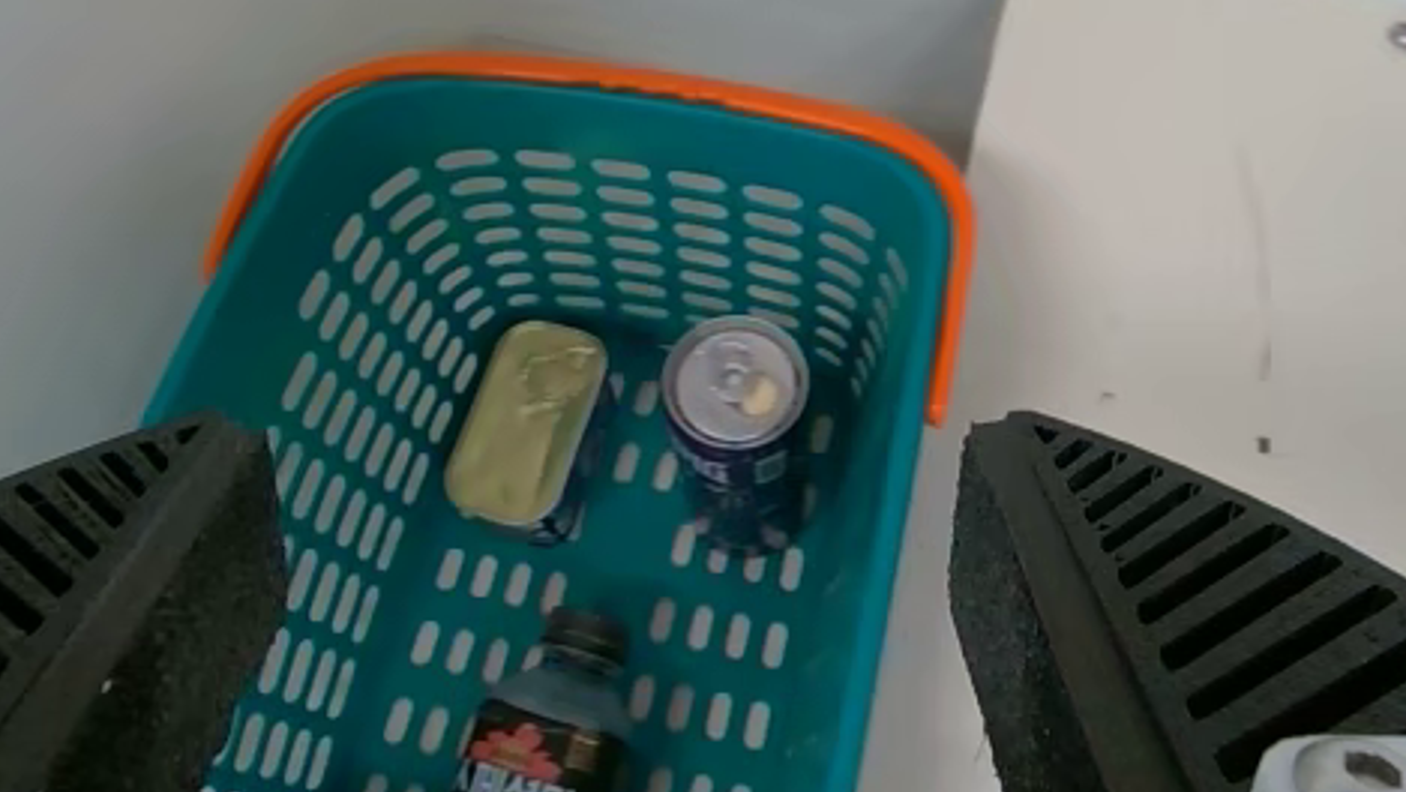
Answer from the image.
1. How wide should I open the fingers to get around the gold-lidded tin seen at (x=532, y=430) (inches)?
2.5 in
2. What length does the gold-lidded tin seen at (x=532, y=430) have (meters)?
0.102 m
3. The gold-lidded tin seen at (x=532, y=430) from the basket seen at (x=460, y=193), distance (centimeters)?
11.5 cm
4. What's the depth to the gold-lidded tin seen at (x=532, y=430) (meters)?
0.553 m
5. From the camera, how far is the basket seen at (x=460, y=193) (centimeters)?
53.8 cm
